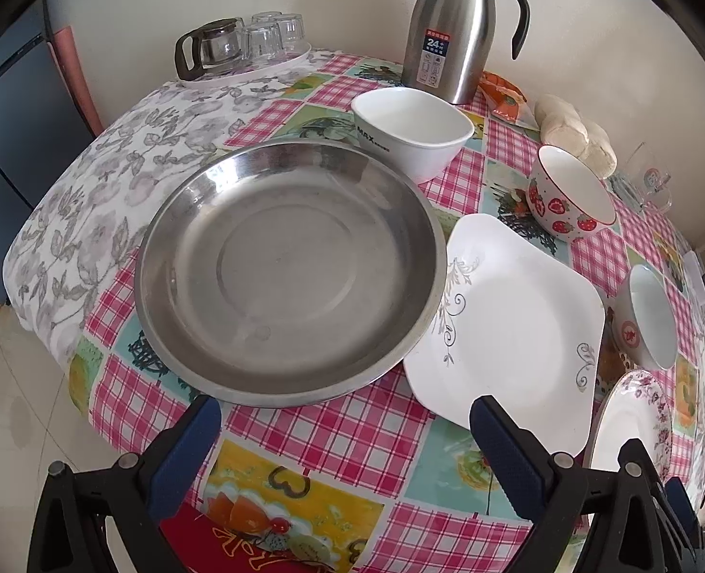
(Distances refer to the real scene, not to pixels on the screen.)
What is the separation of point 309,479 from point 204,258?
0.619 ft

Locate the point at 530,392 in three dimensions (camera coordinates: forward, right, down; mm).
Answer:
(185, 138, 78)

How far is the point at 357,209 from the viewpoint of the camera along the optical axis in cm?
25.6

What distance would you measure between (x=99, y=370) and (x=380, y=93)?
0.373 metres

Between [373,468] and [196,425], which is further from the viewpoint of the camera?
[373,468]

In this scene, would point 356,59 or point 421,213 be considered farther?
point 356,59

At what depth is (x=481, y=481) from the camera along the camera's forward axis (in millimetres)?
158

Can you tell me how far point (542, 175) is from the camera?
9.10 inches

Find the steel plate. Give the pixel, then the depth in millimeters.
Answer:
(292, 270), 225 millimeters

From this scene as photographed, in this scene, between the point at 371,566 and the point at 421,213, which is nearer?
the point at 371,566

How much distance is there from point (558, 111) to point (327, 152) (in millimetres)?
380

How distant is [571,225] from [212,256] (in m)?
0.337

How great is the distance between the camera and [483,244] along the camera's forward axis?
0.224 m

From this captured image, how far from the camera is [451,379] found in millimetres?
178

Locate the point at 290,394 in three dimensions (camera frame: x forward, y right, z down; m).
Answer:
(0.150, -0.034, 0.058)

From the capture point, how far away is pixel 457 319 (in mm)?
207

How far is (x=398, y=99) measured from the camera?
27.5 cm

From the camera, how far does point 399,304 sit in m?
0.211
